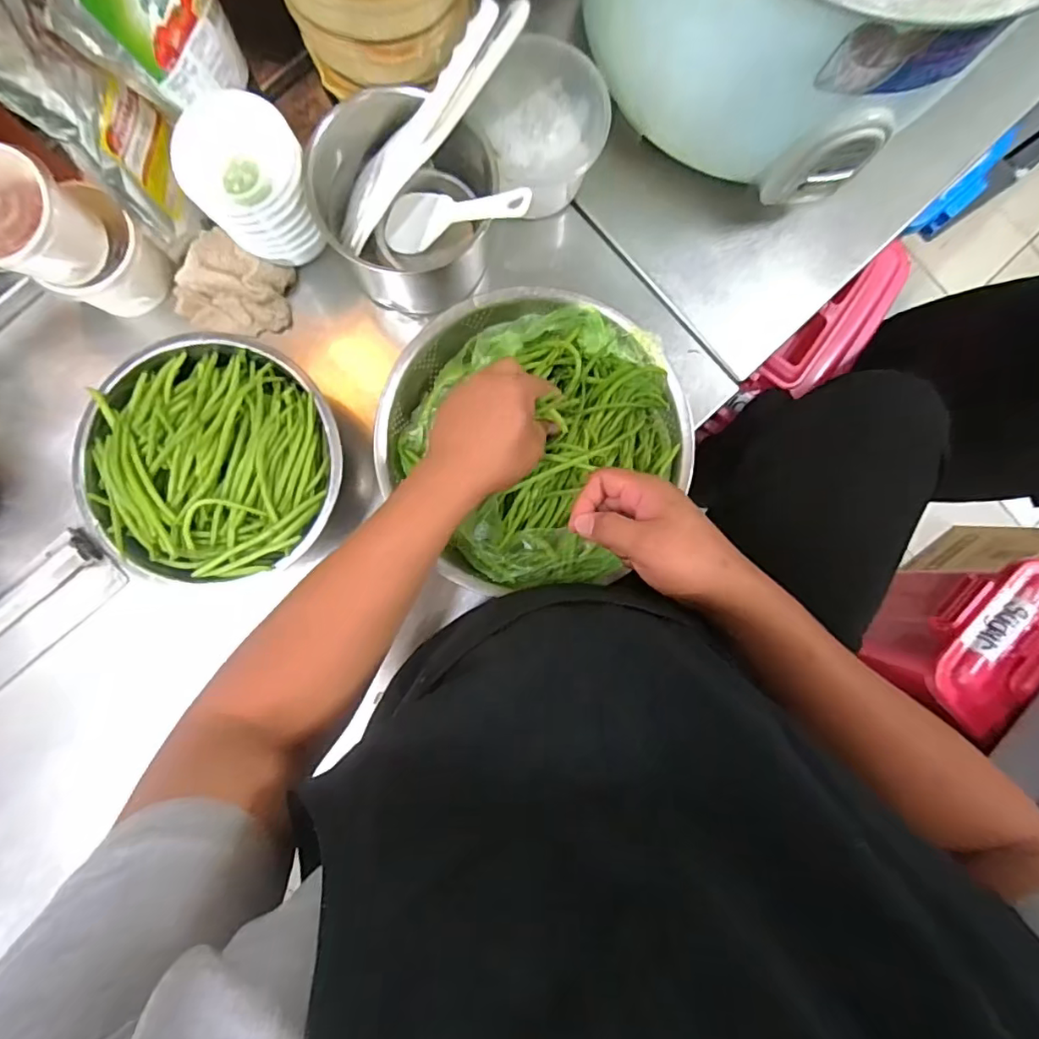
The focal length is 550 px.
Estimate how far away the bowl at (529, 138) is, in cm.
57.2
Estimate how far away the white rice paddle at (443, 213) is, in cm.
53.0
